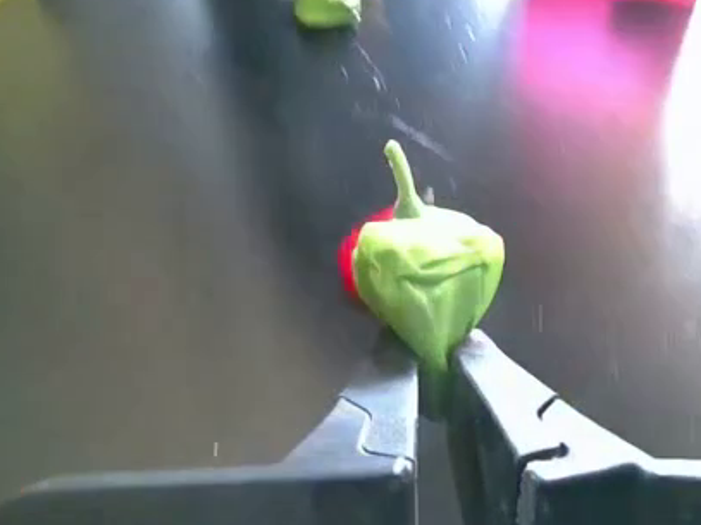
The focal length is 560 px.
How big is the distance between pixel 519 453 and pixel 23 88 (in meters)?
0.33

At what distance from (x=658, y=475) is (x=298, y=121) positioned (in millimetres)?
269

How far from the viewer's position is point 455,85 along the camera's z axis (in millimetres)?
301

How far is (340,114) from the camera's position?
0.29 meters

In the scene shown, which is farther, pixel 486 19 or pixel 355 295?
pixel 486 19

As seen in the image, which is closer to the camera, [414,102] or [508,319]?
[508,319]

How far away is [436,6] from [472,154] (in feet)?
0.41

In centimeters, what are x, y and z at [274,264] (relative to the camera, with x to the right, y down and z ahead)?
(-3.2, 0.1, 24.0)

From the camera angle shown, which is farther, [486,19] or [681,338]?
[486,19]

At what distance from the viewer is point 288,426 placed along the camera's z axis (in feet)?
0.67

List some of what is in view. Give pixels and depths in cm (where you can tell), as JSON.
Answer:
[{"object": "small green pepper", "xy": [426, 274], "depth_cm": 9.7}, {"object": "stem", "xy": [398, 171]}]

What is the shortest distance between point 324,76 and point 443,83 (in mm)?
65

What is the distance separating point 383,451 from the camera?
0.06 metres

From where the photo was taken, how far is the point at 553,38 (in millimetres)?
322

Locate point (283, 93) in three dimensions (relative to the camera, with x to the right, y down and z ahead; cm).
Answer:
(-3.5, -8.9, 29.8)

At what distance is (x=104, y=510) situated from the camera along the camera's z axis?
0.04 m

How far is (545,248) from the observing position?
24.1cm

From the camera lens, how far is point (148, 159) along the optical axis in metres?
0.27
